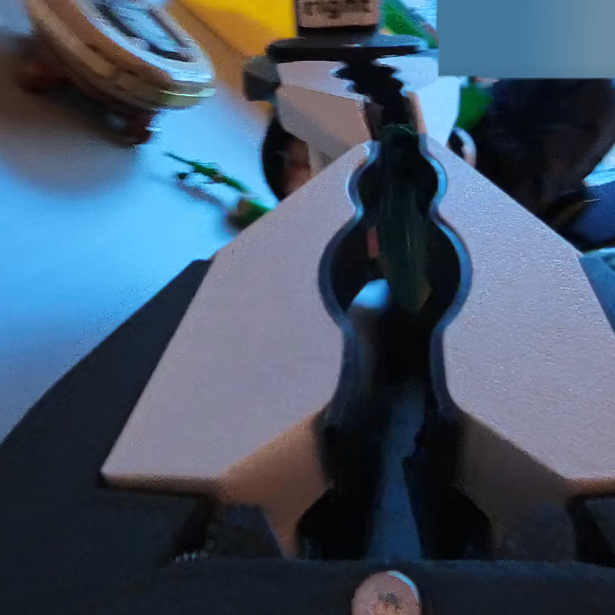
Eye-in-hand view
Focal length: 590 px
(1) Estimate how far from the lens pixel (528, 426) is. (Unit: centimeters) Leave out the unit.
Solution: 6.9
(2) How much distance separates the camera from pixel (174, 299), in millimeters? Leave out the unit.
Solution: 94
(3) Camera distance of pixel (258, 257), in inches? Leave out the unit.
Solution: 3.9
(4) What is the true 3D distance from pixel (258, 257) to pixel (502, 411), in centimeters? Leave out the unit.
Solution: 4.6
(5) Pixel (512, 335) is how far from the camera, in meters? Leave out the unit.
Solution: 0.080
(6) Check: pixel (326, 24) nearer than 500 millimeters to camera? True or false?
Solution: True
